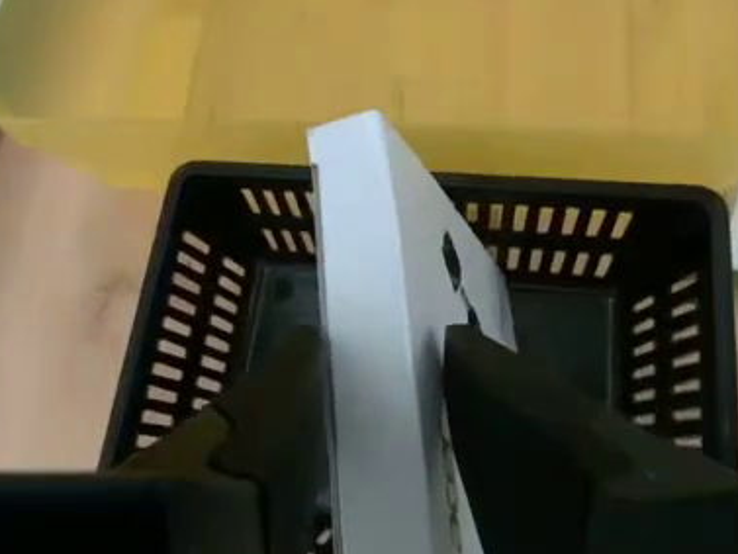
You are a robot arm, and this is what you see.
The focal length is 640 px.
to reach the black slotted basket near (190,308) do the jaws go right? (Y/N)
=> N.
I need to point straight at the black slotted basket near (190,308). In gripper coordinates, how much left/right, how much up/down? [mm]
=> left: 56, down: 34
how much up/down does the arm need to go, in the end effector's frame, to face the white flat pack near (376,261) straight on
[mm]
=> up: 19
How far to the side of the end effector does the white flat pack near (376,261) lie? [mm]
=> left: 3
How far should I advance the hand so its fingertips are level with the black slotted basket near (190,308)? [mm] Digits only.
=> 89
